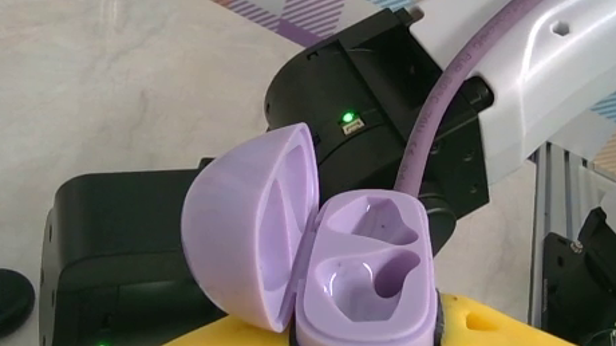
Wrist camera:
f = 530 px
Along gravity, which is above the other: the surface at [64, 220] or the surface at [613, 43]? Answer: The surface at [613, 43]
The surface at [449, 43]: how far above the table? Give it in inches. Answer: Around 11.8 inches
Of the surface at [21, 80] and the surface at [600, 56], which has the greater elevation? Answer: The surface at [600, 56]
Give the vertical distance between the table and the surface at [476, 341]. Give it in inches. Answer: Around 12.4 inches
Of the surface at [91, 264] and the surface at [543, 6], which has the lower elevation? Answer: The surface at [91, 264]
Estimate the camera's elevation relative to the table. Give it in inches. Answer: Around 14.6 inches
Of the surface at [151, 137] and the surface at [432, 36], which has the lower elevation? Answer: The surface at [151, 137]
